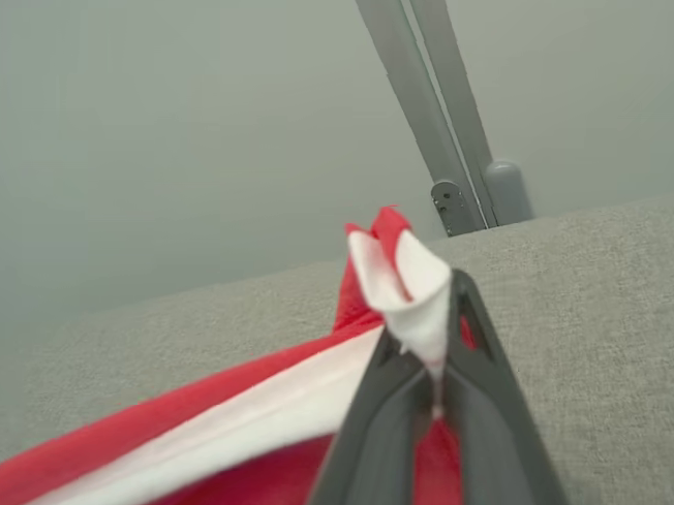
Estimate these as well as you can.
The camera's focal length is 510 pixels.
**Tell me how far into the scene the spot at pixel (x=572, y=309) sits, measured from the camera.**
22.2 centimeters.

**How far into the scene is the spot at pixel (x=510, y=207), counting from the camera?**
57.6 centimeters.

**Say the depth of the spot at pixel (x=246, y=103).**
56.4 centimeters.

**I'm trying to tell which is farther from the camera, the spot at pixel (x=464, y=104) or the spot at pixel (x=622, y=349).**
The spot at pixel (x=464, y=104).

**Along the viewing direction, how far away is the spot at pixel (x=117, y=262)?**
79.3 centimeters.

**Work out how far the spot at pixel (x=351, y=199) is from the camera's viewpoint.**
61.7 centimeters.

